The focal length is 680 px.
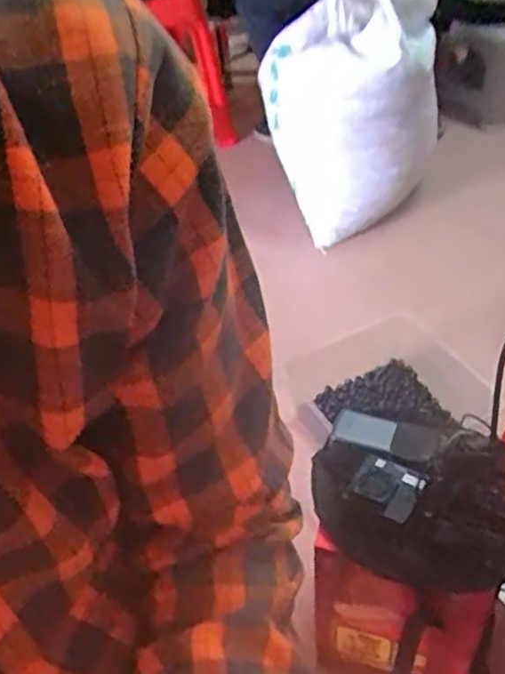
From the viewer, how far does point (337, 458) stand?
829mm

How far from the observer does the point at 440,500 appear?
2.508 feet

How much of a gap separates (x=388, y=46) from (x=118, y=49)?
133.7 centimetres

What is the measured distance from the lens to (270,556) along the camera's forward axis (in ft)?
1.245

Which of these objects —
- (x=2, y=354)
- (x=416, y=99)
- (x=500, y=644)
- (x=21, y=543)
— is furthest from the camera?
(x=416, y=99)

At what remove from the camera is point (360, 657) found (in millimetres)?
927

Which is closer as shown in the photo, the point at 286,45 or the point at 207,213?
the point at 207,213

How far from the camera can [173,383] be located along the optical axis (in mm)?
277

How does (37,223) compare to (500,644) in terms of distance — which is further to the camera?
(500,644)

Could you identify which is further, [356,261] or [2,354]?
[356,261]

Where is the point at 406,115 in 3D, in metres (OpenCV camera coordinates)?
(0.352, -0.506, 1.530)

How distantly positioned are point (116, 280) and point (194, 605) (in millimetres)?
217

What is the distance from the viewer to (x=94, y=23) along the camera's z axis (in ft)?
0.677

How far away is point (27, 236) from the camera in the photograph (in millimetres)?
203

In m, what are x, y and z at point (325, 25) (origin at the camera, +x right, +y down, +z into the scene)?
(0.161, -0.684, 1.470)

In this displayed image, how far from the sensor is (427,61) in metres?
1.456

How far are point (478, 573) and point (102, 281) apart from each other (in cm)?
64.5

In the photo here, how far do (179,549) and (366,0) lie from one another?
137.1 cm

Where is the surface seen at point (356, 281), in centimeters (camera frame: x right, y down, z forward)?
(25.1, -13.3, 162.4)

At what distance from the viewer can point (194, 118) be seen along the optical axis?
0.768 ft

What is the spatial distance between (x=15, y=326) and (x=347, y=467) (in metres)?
0.643

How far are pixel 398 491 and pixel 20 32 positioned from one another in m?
0.673

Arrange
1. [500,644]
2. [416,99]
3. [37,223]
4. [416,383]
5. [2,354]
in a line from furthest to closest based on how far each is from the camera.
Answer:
[416,99], [416,383], [500,644], [2,354], [37,223]
